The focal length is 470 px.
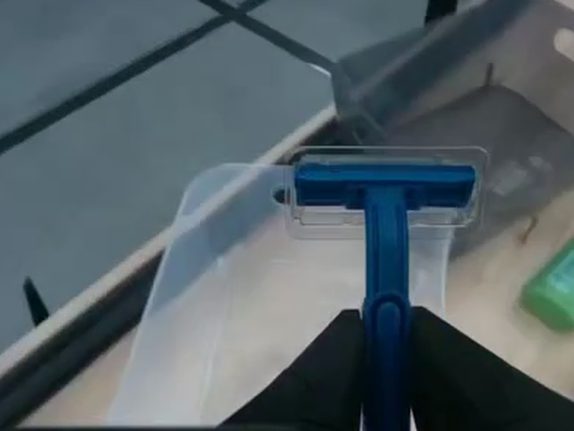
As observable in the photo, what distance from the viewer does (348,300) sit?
294 millimetres

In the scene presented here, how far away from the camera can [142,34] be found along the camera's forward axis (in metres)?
1.973

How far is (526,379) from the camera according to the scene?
65 mm

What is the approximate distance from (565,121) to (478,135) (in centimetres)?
7.1

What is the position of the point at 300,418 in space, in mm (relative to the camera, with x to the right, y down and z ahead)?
(2, 25, 58)

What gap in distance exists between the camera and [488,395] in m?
0.061

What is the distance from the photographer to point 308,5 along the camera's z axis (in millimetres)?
2002

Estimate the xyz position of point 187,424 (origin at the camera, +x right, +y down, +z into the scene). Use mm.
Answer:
(-53, 114, 260)

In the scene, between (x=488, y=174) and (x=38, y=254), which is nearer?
(x=488, y=174)

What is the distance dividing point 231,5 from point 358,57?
6.310 ft

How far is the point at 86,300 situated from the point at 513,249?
27.3cm

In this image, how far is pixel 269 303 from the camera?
29.9cm

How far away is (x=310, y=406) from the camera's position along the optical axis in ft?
0.200

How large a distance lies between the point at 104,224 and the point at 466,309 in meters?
1.309

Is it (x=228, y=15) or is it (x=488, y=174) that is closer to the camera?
(x=488, y=174)

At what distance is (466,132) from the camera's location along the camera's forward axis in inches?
14.56

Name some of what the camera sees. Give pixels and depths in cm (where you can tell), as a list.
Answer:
- clear bin (202, 320)
- blue razor (384, 224): 10.1 cm
